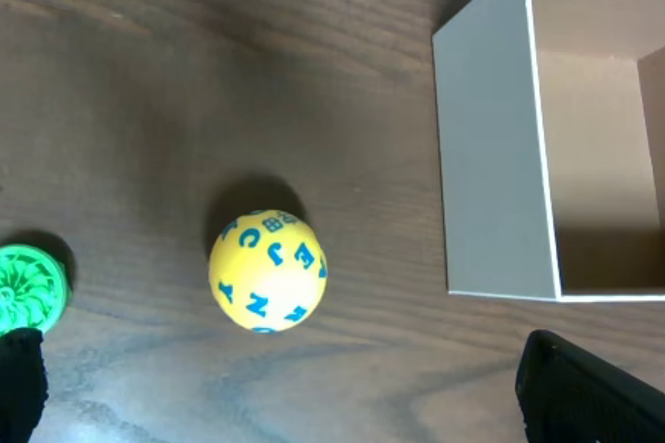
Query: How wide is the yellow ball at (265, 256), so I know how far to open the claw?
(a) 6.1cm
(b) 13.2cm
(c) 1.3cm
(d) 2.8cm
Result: a
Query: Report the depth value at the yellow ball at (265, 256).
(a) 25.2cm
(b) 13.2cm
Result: a
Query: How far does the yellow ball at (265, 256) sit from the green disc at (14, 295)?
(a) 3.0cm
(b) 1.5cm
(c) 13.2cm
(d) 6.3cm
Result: c
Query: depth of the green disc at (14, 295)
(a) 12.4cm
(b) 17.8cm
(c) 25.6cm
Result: c
